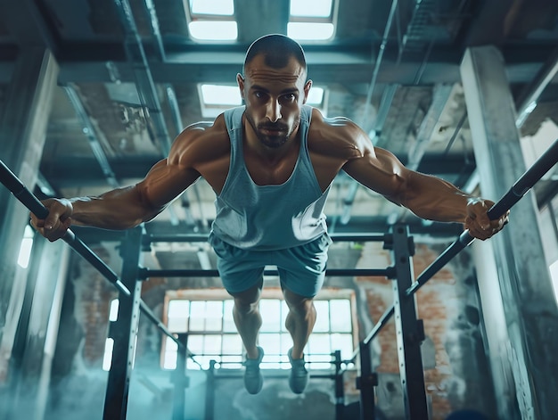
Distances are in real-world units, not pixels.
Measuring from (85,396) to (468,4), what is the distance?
522cm

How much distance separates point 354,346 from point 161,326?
3696 millimetres

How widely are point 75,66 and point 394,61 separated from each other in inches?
88.8

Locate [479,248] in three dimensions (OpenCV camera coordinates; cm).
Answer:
(233, 45, 627)

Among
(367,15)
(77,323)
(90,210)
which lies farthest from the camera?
(77,323)

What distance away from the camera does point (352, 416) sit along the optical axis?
15.4 ft

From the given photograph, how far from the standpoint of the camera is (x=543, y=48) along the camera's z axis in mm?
3854

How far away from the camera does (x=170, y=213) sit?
18.5 ft

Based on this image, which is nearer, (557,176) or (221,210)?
(221,210)

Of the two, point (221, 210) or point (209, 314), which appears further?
point (209, 314)

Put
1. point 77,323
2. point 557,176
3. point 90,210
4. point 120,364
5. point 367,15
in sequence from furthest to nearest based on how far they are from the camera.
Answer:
1. point 77,323
2. point 557,176
3. point 367,15
4. point 120,364
5. point 90,210

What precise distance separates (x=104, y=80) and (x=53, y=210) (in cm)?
285

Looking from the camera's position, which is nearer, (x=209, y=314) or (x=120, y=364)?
(x=120, y=364)

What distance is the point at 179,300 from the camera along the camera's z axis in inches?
251

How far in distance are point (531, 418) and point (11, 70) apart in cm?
399

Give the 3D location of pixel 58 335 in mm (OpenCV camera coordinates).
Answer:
(-2490, 1418, 6062)

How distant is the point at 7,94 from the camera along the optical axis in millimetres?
3449

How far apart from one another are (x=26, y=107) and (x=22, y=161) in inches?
15.1

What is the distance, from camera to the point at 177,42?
3.82 meters

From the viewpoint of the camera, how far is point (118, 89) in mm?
4180

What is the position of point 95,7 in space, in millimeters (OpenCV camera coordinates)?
(-1217, -1344, 3568)

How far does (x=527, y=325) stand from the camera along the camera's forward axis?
2949mm

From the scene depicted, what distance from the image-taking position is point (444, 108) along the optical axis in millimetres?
4504
